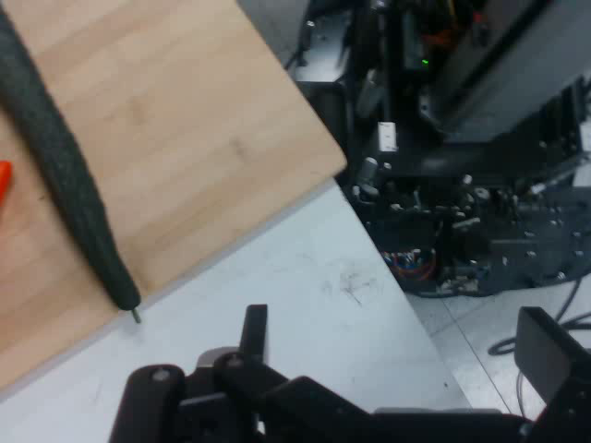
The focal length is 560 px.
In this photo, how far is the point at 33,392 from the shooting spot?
0.42 metres

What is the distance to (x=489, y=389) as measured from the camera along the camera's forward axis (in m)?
1.18

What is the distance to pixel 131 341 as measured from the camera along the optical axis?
1.401ft

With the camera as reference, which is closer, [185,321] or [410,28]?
[185,321]

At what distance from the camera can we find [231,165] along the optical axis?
448 mm

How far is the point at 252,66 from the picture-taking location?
1.516 ft

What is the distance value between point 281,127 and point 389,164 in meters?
0.33

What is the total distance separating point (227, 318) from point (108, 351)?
0.09 metres

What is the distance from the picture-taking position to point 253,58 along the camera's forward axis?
0.46 metres

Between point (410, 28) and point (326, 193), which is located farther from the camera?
point (410, 28)

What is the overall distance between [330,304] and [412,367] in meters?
0.08

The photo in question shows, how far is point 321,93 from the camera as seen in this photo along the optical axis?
0.87 meters

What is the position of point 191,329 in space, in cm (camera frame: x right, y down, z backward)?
(-8.0, 8.4, -43.1)

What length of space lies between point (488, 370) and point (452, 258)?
0.45 m

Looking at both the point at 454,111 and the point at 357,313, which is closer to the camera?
the point at 357,313

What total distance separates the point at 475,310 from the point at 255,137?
2.950 ft

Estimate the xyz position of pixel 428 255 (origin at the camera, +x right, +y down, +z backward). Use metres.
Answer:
(0.205, 0.054, -0.869)

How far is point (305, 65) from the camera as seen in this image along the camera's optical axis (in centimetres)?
87.8

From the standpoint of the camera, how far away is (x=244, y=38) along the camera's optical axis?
0.47m

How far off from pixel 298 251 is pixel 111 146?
0.17 metres

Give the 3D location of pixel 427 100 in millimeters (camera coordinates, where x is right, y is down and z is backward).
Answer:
(174, -161, -747)
